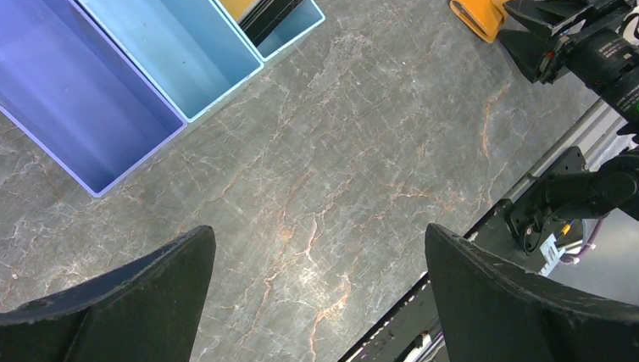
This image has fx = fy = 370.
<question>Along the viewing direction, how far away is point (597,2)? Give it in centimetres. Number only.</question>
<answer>40.5</answer>
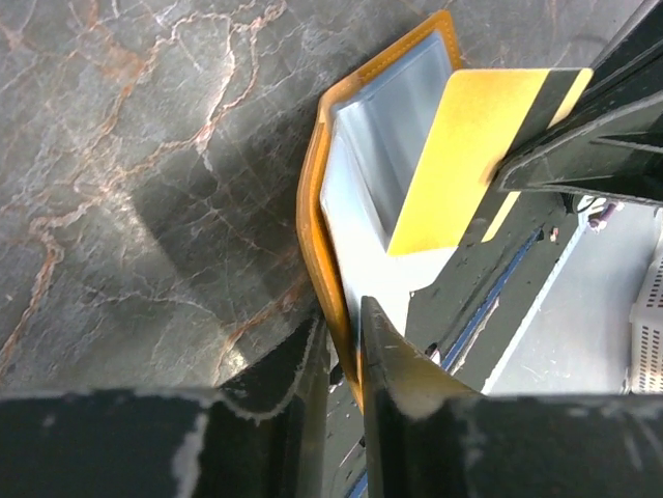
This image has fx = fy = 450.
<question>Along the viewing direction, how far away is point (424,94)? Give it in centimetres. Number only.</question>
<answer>19.4</answer>
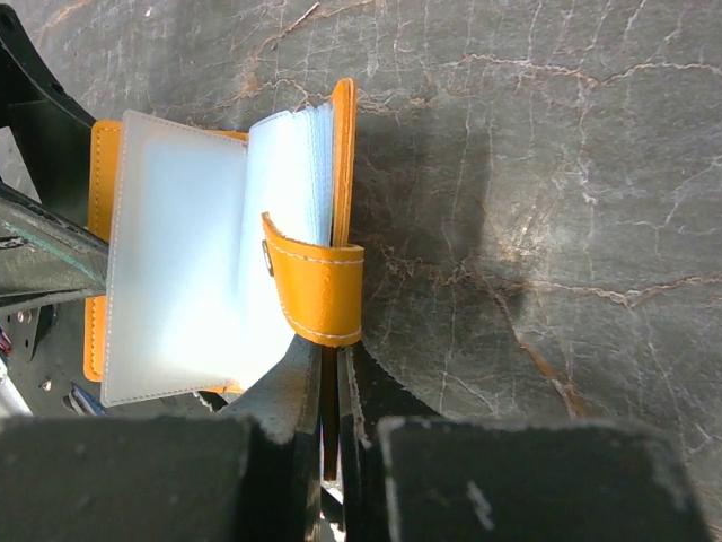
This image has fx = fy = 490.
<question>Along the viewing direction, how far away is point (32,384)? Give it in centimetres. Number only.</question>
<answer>33.2</answer>
